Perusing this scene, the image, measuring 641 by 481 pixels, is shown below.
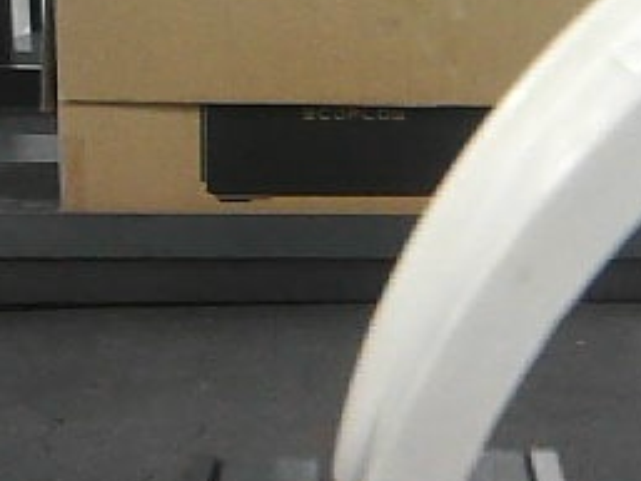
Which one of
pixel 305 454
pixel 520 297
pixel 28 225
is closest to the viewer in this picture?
pixel 520 297

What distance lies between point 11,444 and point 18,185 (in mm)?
472

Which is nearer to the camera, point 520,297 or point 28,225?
point 520,297

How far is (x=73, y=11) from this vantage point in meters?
0.940

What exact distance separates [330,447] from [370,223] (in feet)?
0.757

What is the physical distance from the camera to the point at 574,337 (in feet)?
3.119

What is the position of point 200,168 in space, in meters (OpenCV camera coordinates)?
(-0.095, -0.058, 0.979)

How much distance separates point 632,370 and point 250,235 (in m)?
0.307

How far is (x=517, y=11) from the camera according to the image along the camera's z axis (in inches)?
37.73

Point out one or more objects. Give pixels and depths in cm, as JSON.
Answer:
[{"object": "cardboard box", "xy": [327, 16], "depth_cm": 95.1}, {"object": "pipe", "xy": [577, 115], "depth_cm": 8.2}]

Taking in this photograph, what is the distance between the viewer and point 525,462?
104 mm

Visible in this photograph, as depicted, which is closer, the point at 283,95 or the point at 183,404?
the point at 183,404

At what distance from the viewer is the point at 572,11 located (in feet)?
3.145

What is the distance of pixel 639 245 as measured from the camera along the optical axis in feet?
3.218

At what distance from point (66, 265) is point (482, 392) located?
0.915m

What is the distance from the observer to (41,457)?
0.781 m

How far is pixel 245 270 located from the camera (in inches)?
38.83

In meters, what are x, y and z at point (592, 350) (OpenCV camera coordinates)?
(0.206, 0.083, 0.935)
